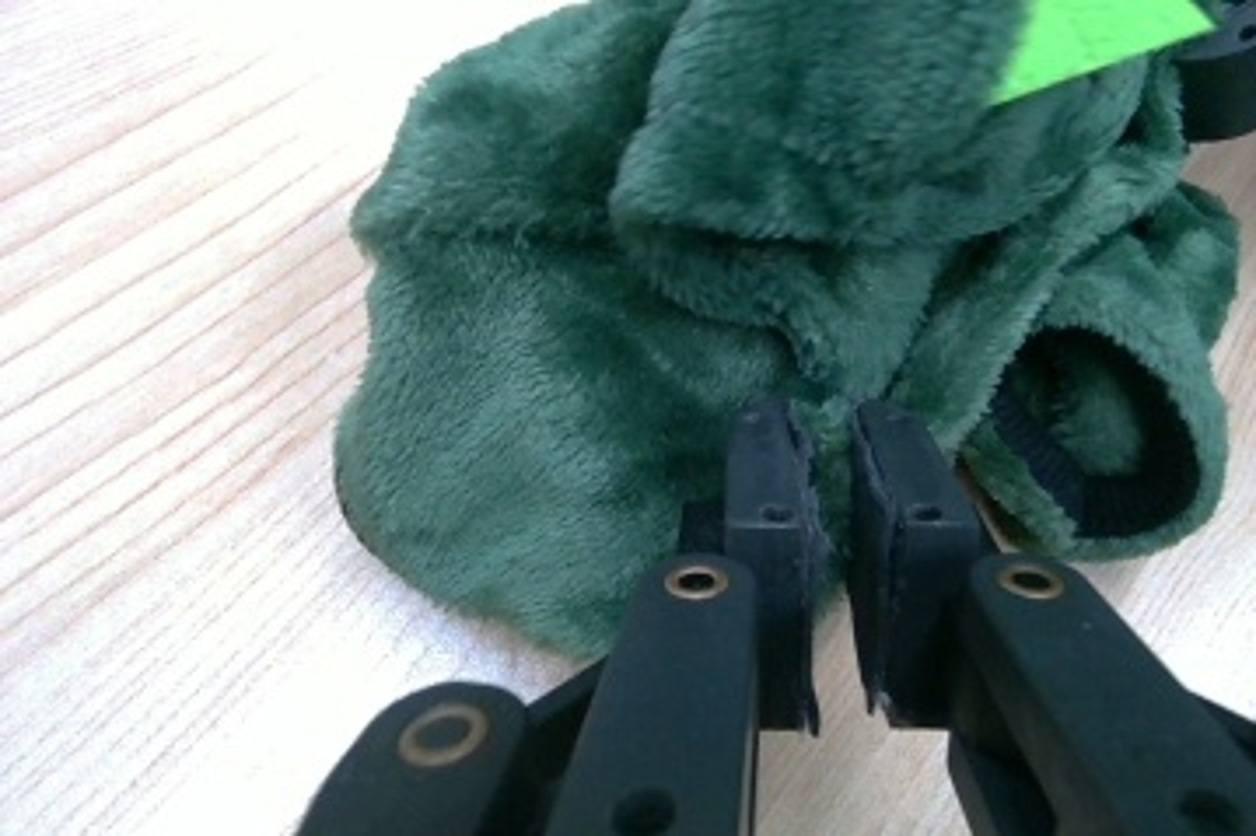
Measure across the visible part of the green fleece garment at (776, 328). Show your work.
Physical size ≈ 14.0 cm
Edges: (372, 328), (1219, 328)
Apparent size = 1219 - 372 = 847 px
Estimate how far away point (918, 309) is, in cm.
12.2
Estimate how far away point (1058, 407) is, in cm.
13.3
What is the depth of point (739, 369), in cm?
10.8
